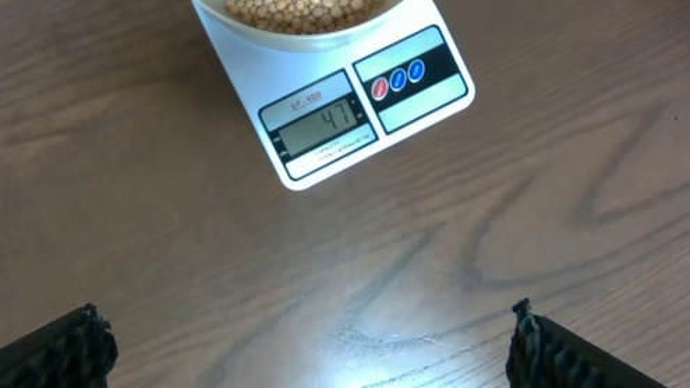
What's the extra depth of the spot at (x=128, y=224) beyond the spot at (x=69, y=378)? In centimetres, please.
Measured from the camera, the spot at (x=128, y=224) sits behind the spot at (x=69, y=378) by 22.8 centimetres.
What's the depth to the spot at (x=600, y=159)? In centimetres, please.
The range from the camera to the spot at (x=600, y=159) is 34.4 centimetres.
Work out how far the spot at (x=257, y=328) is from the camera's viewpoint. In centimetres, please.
The spot at (x=257, y=328) is at a depth of 31.5 centimetres.
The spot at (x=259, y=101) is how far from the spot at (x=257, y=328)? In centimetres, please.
As the crow flies, the spot at (x=257, y=328) to the spot at (x=259, y=101) is 15.8 centimetres.
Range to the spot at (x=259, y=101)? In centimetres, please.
Seen from the camera, the spot at (x=259, y=101) lies at a depth of 30.6 centimetres.
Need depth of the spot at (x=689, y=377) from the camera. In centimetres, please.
The camera is separated from the spot at (x=689, y=377) by 33.7 centimetres.
